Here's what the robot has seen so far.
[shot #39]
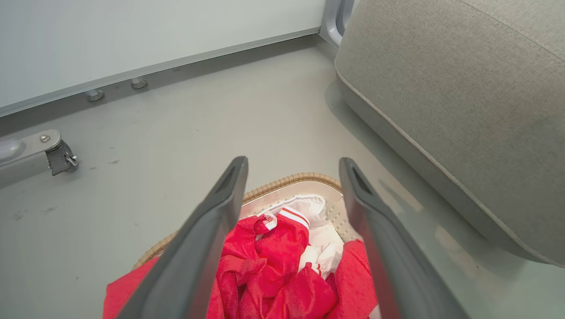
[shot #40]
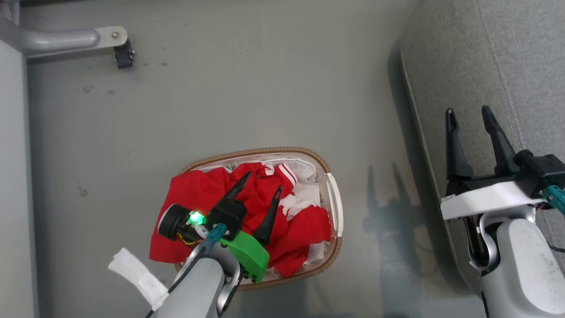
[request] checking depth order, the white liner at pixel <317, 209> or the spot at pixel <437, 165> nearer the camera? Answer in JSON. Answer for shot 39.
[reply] {"value": "white liner at pixel <317, 209>"}
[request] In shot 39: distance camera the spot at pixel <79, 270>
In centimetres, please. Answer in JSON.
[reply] {"value_cm": 35.7}
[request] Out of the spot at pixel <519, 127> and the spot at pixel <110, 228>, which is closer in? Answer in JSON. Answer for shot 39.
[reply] {"value": "spot at pixel <519, 127>"}
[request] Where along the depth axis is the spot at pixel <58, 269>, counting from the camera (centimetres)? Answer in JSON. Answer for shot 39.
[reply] {"value_cm": 35.3}
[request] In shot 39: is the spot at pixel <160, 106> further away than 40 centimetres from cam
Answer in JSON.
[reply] {"value": true}
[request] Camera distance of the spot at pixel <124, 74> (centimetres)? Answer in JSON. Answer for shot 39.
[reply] {"value_cm": 49.4}
